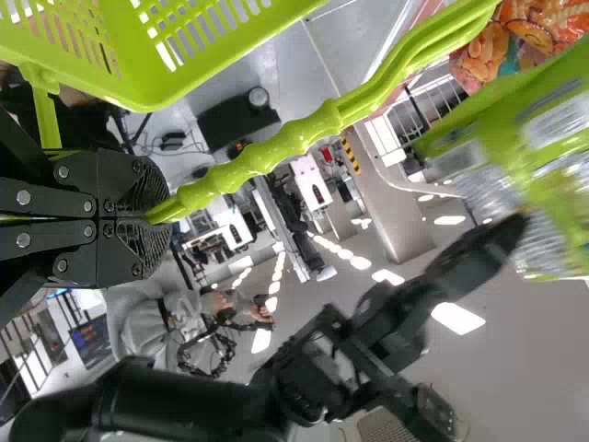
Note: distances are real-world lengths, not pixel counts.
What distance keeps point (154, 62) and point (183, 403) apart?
34.9 cm

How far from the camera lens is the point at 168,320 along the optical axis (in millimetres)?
1727

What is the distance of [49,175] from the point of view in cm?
15.3

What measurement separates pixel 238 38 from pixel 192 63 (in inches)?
1.95

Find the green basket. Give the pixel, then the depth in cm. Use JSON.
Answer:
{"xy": [175, 90], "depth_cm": 33.9}

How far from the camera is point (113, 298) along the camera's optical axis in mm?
1677

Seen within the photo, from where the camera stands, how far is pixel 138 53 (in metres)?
0.336

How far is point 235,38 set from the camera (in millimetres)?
331

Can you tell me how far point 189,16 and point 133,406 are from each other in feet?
1.311

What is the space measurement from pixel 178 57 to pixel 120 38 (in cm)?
5.3

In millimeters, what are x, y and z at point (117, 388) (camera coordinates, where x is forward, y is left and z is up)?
(393, 194, -188)

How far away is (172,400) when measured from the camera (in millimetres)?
385

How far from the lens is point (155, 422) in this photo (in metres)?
0.377

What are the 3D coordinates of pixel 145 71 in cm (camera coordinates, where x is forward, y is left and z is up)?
(33.8, 13.9, 13.8)

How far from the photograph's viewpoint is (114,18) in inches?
12.88
